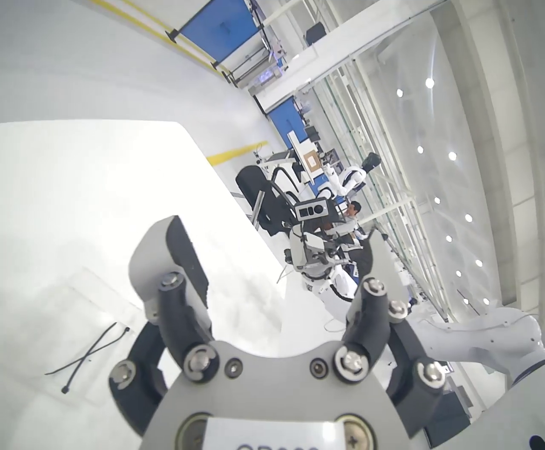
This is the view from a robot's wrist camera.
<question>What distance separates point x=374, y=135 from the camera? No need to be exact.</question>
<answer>Roughly 17 ft.</answer>
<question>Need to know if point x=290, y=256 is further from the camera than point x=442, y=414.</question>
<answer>No.</answer>
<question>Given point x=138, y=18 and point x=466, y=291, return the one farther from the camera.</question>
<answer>I think point x=466, y=291.</answer>
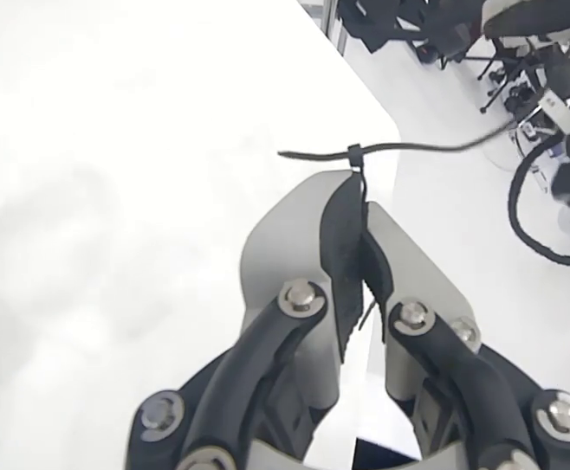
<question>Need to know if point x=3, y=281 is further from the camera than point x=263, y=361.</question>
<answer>Yes.</answer>
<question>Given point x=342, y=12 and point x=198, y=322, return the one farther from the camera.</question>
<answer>I think point x=342, y=12.</answer>
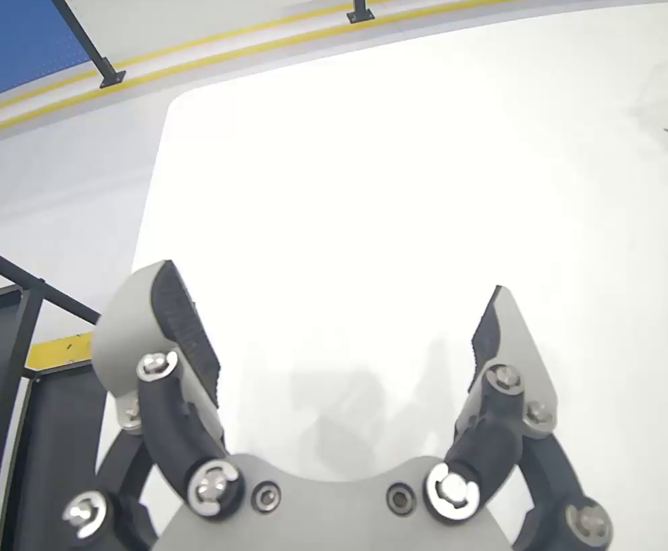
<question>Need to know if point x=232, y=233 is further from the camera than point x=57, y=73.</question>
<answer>No.</answer>
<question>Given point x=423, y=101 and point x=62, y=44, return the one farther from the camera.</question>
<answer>I think point x=62, y=44.</answer>
